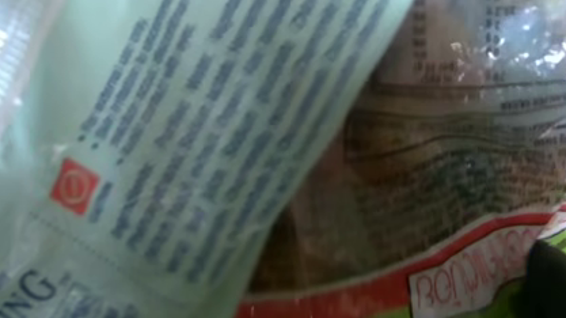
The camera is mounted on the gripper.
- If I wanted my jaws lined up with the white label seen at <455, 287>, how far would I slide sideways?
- That's 3.6 centimeters to the right.
